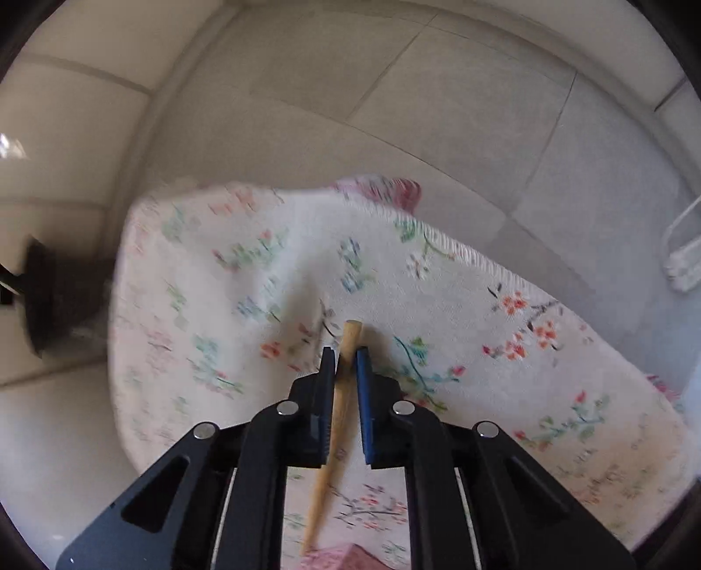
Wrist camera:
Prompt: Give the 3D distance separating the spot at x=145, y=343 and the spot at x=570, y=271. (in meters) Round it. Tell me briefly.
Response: approx 0.52 m

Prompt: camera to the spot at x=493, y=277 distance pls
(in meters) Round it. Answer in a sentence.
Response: The depth is 0.11 m.

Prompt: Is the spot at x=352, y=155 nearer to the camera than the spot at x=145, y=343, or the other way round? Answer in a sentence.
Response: The spot at x=145, y=343 is closest.

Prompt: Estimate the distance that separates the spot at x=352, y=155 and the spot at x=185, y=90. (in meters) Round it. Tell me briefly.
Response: Estimated: 0.70 m.

